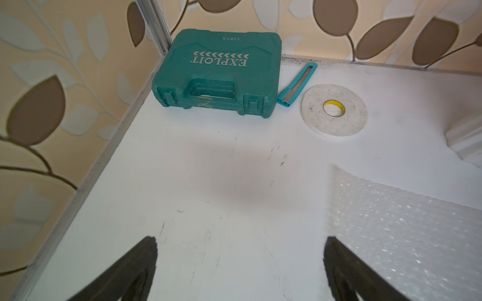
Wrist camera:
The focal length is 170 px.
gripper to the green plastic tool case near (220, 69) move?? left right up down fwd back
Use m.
Left by 0.040 metres; up by 0.070 metres; forward by 0.301 metres.
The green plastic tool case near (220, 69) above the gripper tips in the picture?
Yes.
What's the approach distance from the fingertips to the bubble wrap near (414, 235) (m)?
About 0.095 metres.
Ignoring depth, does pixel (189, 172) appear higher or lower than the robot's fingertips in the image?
Higher.
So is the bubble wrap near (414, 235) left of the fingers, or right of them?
Right.
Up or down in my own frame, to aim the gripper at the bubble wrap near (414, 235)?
Down.
